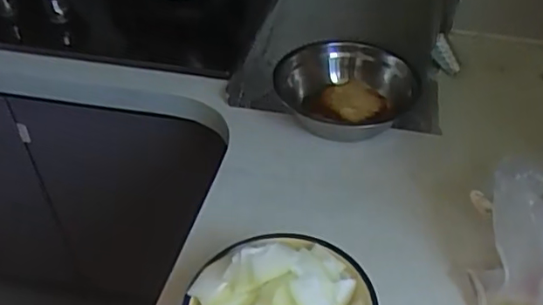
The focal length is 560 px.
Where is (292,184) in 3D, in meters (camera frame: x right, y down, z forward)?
(0.028, 0.042, 0.737)

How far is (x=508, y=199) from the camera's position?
551 millimetres

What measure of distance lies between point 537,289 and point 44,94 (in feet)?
2.70

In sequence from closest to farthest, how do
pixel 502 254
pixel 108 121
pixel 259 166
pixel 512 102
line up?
pixel 502 254 < pixel 259 166 < pixel 512 102 < pixel 108 121

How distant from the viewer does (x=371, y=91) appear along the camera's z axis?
2.870ft

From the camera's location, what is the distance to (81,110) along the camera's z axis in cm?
102.4

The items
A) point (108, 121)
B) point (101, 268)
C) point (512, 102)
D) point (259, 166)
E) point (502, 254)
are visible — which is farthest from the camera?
point (101, 268)

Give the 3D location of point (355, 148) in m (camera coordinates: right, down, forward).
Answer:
(0.122, -0.006, 0.799)

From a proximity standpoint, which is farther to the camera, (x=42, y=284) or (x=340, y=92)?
(x=42, y=284)

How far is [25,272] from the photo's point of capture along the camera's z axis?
151.7 cm

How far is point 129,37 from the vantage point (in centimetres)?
117.6

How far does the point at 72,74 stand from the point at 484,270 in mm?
728

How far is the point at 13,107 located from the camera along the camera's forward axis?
3.518 feet

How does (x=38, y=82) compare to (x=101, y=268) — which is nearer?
(x=38, y=82)

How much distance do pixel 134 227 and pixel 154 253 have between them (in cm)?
9.9

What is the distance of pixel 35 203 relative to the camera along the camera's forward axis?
4.637 feet

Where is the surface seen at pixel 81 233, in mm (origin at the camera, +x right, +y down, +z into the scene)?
(-425, 185, 1343)

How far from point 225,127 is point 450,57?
0.40m

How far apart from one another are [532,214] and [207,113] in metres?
0.52

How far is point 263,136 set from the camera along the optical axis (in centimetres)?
82.9

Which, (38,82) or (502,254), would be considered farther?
(38,82)

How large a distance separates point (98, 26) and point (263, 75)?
44.5 centimetres

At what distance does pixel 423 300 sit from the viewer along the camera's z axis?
0.61 meters
